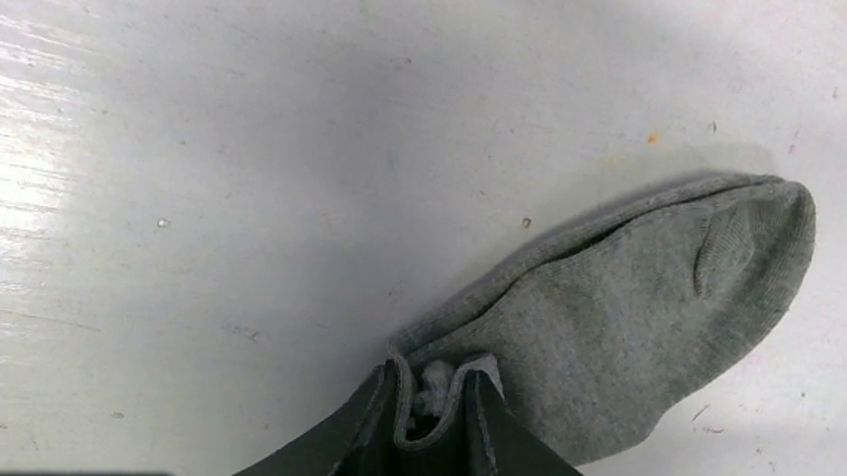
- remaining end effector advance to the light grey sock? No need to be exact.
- Approximately 29 mm
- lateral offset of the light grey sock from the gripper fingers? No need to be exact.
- Right: 52 mm
